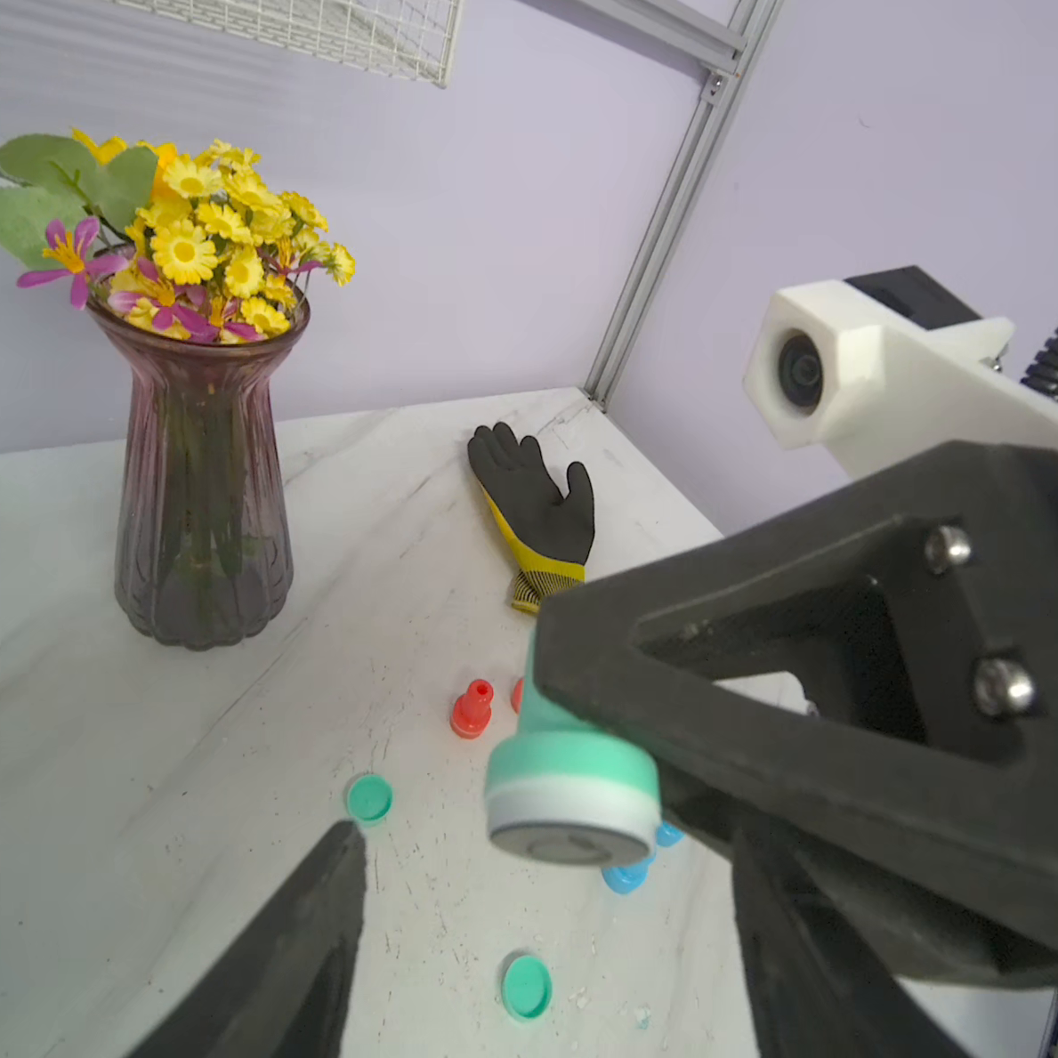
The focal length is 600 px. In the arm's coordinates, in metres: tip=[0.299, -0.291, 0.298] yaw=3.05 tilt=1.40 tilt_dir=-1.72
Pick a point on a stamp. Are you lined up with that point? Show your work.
Stamp: pixel (572, 795)
Where the gripper would land if it went straight down: (558, 855)
Error right in the picture ≈ -0.004 m
Error up in the picture ≈ 0.000 m
Picture right, in the arm's axes = (cos(yaw), sin(yaw)) = (cos(3.05), sin(3.05)) = (-0.996, 0.091)
Picture up, in the arm's axes = (-sin(yaw), cos(yaw)) = (-0.091, -0.996)
Move = error right * picture right + error up * picture up = -0.004 * (-0.996, 0.091) + 0.000 * (-0.091, -0.996) = (0.004, 0.000) m
New position = tip + move = (0.299, -0.291) + (0.004, 0.000) = (0.303, -0.291) m
Length of the move = sqrt(0.004^2 + 0.000^2) = 0.004 m
Lined up (within 0.02 m)? 0.004 < 0.02, so yes
